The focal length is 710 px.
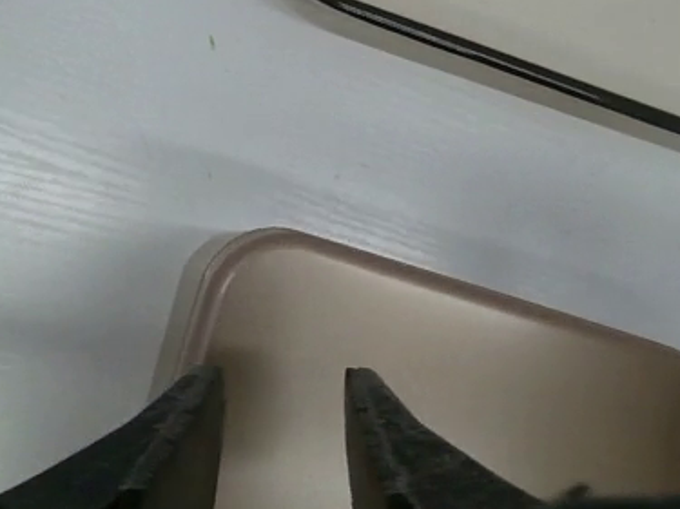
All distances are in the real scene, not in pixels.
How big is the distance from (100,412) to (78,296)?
0.04 meters

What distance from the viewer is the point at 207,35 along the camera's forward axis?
0.24 metres

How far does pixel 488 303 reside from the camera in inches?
8.52

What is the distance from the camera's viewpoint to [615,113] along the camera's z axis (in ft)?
0.96

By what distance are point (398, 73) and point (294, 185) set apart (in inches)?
2.26

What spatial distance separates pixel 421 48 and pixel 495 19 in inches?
1.26

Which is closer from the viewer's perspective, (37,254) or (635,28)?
(37,254)

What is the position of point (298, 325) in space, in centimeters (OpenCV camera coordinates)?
(-1.2, 2.0, 20.0)

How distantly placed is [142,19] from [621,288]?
21.3cm

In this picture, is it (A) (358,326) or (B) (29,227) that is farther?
(B) (29,227)

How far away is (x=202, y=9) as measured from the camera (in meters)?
0.24

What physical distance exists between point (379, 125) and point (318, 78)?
0.03m

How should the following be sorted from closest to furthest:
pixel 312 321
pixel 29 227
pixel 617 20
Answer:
pixel 312 321 → pixel 29 227 → pixel 617 20

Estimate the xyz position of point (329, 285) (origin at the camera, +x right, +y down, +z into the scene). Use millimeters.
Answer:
(-3, 9, 201)

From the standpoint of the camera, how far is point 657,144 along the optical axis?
0.992ft

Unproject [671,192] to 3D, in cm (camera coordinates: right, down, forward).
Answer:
(13.9, -2.5, 30.5)

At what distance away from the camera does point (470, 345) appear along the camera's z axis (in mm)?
215

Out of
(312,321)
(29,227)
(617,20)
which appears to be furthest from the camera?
(617,20)

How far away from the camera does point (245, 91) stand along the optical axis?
0.815 feet

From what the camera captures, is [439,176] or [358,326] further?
[439,176]

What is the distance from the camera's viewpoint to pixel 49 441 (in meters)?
0.23

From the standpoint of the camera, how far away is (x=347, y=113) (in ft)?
0.85
